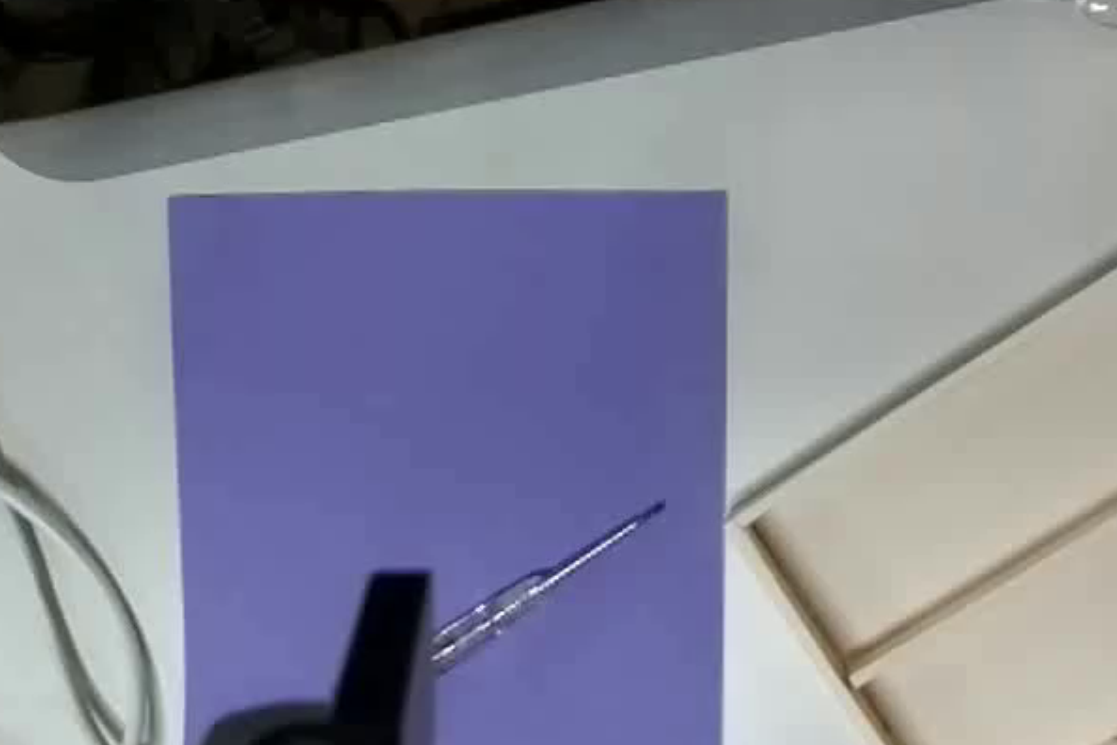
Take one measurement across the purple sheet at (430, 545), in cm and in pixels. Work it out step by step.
True span ≈ 25.6 cm
Opposite edges: (183, 545), (721, 545)
Span in the image = 721 - 183 = 538 px
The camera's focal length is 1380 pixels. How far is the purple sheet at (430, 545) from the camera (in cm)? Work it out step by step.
Distance from the camera = focal length * true span / span in the image = 1380 * 25.6 / 538 = 65.7 cm
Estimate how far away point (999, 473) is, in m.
0.597
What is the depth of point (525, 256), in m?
0.619
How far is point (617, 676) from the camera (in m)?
0.639
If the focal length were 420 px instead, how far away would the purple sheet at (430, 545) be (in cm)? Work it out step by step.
Distance from the camera = focal length * true span / span in the image = 420 * 25.6 / 538 = 20.0 cm
